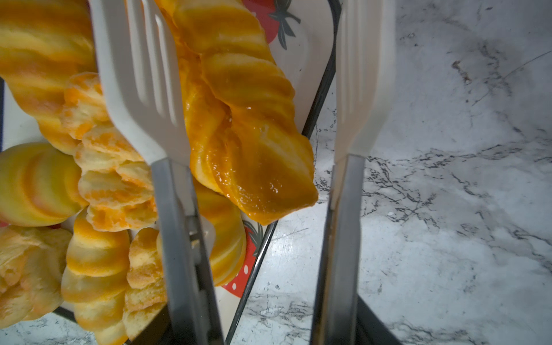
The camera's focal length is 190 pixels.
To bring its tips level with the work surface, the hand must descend 8.4 centimetres.
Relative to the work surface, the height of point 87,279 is 3.7 centimetres.
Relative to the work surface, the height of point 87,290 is 4.1 centimetres.
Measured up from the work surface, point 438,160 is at 0.0 centimetres.
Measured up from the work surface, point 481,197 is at 0.0 centimetres.
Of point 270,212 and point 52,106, point 52,106 is lower.
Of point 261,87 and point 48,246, point 261,87 is higher.
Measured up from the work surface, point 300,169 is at 5.3 centimetres.
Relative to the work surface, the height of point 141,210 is 3.6 centimetres.
